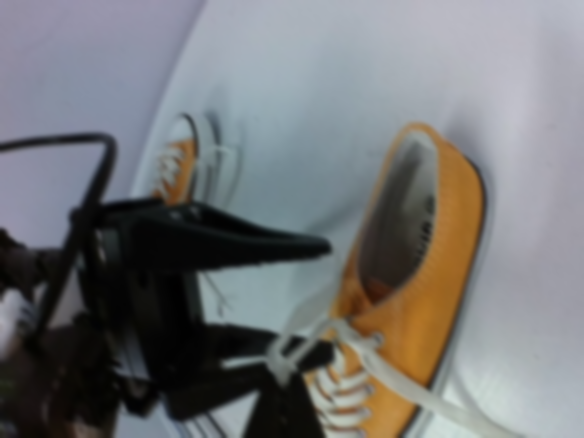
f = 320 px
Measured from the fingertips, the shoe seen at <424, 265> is 0.080 metres away.
